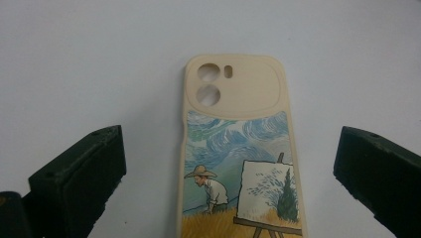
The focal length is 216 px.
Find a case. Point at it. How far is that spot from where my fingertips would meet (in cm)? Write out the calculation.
Where the fingertips would meet: at (228, 133), depth ≈ 11.4 cm
Case: at (238, 164), depth ≈ 15.2 cm
Forward = object depth - fingertip depth = 15.2 - 11.4 = 3.8 cm
Right of the fingertips ≈ 1.0 cm
Down from the fingertips ≈ 2.4 cm
Total distance = sqrt(forward^2 + right^2 + down^2) = sqrt(3.8^2 + 1.0^2 + 2.4^2) = 4.6 cm
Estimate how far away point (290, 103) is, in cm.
18.1
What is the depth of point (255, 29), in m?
0.21
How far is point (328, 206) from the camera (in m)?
0.15
